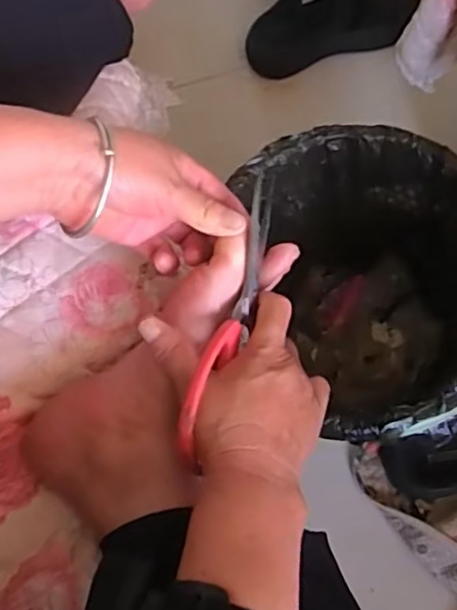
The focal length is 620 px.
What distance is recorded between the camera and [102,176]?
0.36 m

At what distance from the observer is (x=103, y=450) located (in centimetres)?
40.0

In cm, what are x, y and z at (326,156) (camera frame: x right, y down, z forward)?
(9.3, -13.8, 58.1)

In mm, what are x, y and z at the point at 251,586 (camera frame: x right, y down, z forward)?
(11, 130, 281)

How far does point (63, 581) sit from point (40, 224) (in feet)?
0.78

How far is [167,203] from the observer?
0.38m

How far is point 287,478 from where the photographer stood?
33.8 cm

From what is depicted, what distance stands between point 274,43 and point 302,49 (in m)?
0.04

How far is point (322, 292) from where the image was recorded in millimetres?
741

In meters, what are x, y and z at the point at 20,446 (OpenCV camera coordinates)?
(-0.140, 0.096, 0.430)

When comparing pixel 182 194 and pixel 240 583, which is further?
pixel 182 194

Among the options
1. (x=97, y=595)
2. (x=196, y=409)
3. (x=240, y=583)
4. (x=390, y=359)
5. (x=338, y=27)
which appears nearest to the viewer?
(x=240, y=583)

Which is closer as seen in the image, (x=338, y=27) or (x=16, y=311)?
(x=16, y=311)

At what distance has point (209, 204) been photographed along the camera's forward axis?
1.296 feet

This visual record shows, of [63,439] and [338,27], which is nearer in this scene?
[63,439]

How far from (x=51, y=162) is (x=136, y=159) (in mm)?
46

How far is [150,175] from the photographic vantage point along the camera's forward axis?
1.204 ft

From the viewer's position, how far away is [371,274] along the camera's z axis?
71.8 cm

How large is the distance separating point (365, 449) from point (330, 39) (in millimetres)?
596

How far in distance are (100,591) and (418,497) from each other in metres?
0.48

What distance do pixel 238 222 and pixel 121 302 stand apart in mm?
115

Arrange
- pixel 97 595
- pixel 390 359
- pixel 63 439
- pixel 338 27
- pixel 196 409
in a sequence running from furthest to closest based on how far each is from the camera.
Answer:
pixel 338 27, pixel 390 359, pixel 63 439, pixel 196 409, pixel 97 595

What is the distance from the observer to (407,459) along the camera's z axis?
27.54 inches
